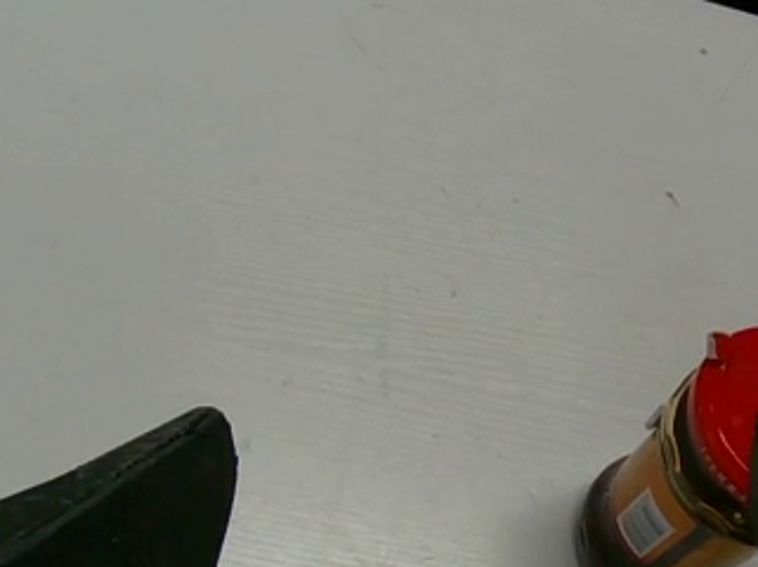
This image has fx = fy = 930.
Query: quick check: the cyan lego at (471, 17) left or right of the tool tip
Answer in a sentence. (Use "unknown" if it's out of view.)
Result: unknown
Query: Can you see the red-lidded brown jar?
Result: yes
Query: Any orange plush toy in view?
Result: no
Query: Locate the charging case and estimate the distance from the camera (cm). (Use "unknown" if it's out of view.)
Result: unknown
